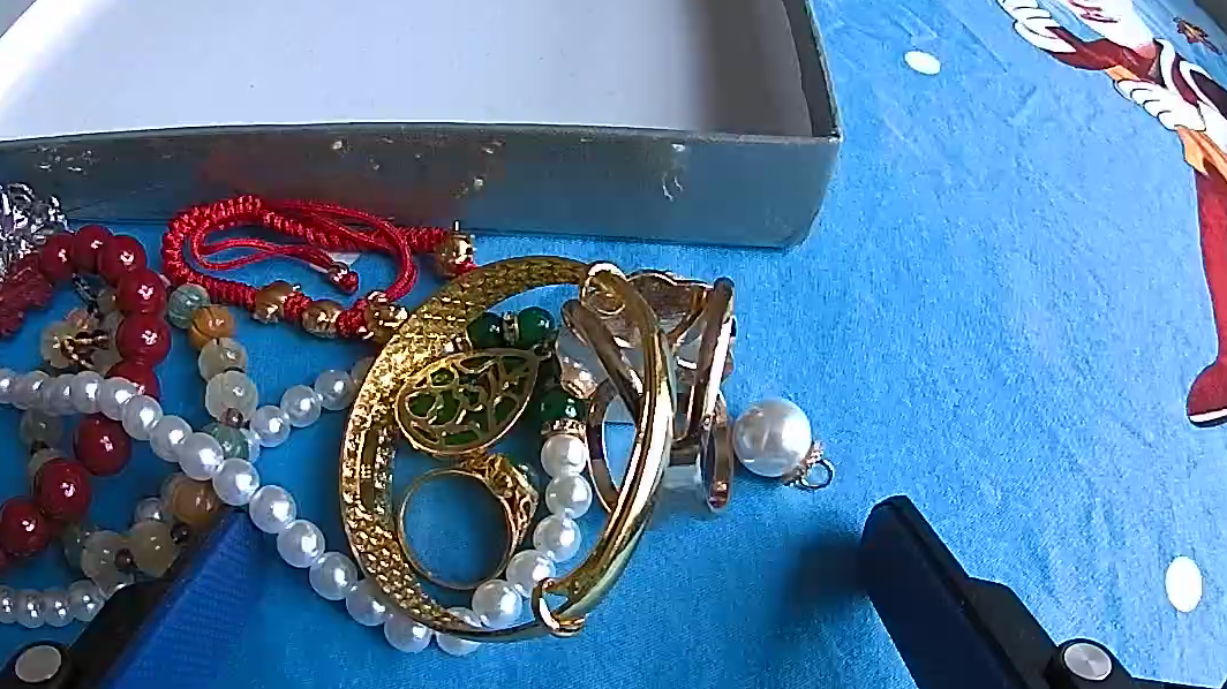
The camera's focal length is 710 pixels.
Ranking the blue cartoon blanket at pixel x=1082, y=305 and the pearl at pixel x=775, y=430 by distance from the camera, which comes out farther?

Out of the blue cartoon blanket at pixel x=1082, y=305 and the pearl at pixel x=775, y=430, the one further from the camera is the blue cartoon blanket.

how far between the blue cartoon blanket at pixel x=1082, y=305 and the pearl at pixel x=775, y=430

The 3D distance between the blue cartoon blanket at pixel x=1082, y=305 and the pearl at pixel x=775, y=430 comes to 98 mm.

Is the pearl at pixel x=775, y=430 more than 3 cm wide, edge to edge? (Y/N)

N

